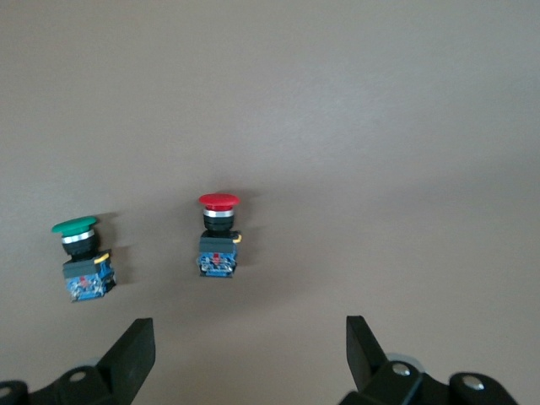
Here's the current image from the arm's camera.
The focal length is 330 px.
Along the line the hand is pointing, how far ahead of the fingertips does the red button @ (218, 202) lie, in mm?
148 mm forward.
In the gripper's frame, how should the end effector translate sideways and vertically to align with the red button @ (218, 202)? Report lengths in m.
Go 0.038 m to the left and 0.045 m up.
